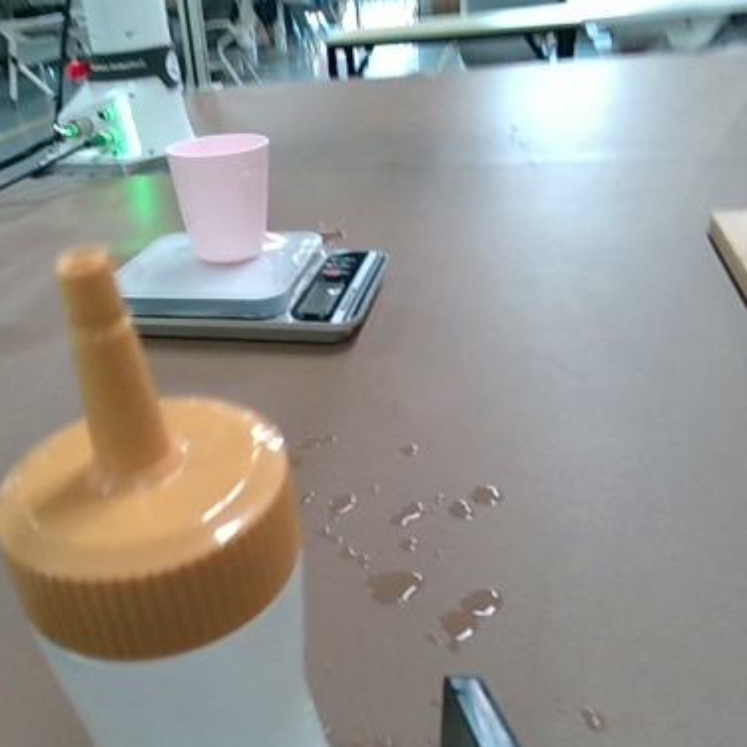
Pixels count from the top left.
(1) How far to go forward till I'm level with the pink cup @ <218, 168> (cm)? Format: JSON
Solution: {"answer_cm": 39.9}
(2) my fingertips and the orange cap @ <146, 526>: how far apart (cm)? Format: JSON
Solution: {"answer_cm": 6.1}
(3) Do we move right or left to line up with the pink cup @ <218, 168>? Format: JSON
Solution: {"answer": "left"}
